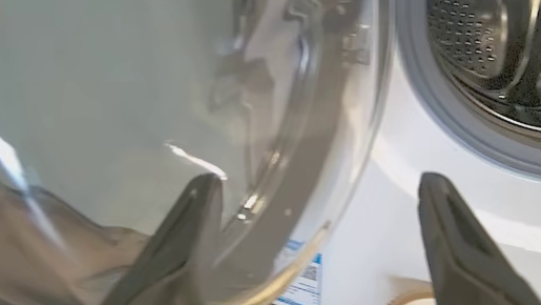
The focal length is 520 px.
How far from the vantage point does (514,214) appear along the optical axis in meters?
0.527

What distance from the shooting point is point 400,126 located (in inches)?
21.14

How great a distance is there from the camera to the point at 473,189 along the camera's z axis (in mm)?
534

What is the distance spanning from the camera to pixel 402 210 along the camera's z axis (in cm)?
56.9

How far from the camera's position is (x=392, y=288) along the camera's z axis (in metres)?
0.638

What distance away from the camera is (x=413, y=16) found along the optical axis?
18.38 inches

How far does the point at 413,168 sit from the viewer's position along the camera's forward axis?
1.805ft
